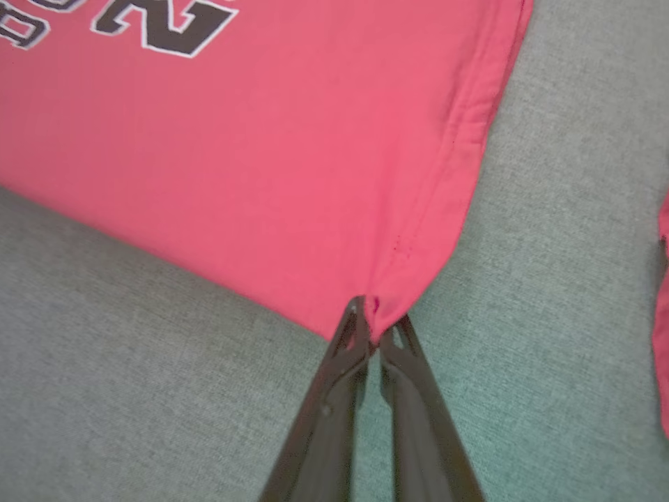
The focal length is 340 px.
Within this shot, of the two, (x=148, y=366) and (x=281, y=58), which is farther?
(x=281, y=58)

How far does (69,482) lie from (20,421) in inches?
1.38

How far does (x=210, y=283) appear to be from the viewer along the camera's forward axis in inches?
5.91

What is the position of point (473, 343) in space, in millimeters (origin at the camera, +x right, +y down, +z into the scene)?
(55, 36, 129)

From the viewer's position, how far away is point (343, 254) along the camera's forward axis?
0.136m

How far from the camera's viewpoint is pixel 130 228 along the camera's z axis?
0.152 m

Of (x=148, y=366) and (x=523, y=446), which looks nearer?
(x=523, y=446)

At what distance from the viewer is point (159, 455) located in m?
0.136

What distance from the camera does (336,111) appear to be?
160 millimetres

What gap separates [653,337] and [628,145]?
0.089 m

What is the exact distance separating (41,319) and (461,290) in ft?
0.601

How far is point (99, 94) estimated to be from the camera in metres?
0.176

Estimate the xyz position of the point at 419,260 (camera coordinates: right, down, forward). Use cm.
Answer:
(3.0, 0.3, 12.1)

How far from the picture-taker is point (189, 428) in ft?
0.448

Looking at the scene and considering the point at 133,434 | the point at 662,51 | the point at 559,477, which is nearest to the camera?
the point at 559,477

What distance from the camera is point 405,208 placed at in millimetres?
134

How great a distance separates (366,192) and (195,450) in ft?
0.407

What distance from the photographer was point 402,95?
15.8cm

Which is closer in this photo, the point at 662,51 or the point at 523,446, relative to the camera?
the point at 523,446

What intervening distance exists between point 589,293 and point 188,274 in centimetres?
16.8

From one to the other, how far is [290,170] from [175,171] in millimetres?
50

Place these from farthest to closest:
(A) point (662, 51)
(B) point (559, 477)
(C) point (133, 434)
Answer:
(A) point (662, 51) > (C) point (133, 434) > (B) point (559, 477)

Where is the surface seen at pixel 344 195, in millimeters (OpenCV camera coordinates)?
(4, -23, 145)
